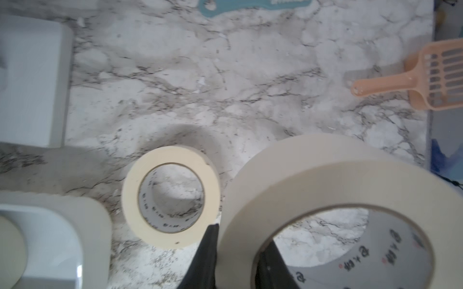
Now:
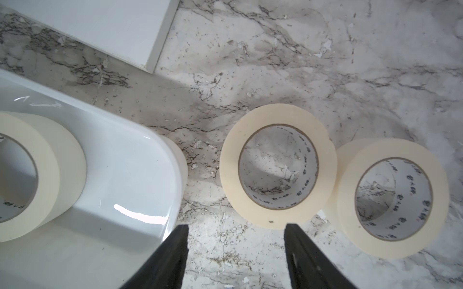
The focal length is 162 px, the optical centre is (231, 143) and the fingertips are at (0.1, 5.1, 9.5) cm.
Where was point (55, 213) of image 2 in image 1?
out of view
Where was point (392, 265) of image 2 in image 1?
[304, 242]
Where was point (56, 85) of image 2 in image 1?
out of view
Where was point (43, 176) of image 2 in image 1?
out of view
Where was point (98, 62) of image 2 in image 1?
[13, 150]
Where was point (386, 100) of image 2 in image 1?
[262, 111]
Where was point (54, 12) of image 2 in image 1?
out of view
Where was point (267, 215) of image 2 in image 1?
[173, 238]
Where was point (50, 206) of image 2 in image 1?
out of view
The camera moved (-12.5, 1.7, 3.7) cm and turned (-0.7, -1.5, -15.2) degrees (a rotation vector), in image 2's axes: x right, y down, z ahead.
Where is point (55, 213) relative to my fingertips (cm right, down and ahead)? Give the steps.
In image 1: out of view, so can't triangulate
Depth by eye ≈ 16.2 cm
Right of the camera ≈ -17.7 cm
Down from the camera ≈ 6.5 cm
Offset = (right, down, depth) - fingertips = (-17.7, 6.5, 16.2) - (0.1, 5.1, 9.5) = (-17.8, 1.4, 6.7) cm
Between the fingers? no
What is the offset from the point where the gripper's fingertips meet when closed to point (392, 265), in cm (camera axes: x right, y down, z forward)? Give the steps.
In image 1: (304, 242)
Lens distortion: small
With the camera's turn undone = (304, 242) rotated by (0.7, 1.5, 15.2) degrees = (280, 256)
Disparity in x = 280 - 392 = -112 px
Pixels from centre = 280 - 231 = 49 px
Depth = (focal length * move right - pixels from centre * move ahead) / disparity = (162 * (-12.5) - 49 * 3.7) / (-112) = (-2025 - 181.3) / (-112) = -2206.3 / (-112) = 19.7 cm
Right of the camera ≈ 19.6 cm
Down from the camera ≈ 13.8 cm
Offset = (right, down, depth) - fingertips = (19.6, 13.8, 19.7) - (0.1, 5.1, 9.5) = (19.5, 8.7, 10.2) cm
Between the fingers? no
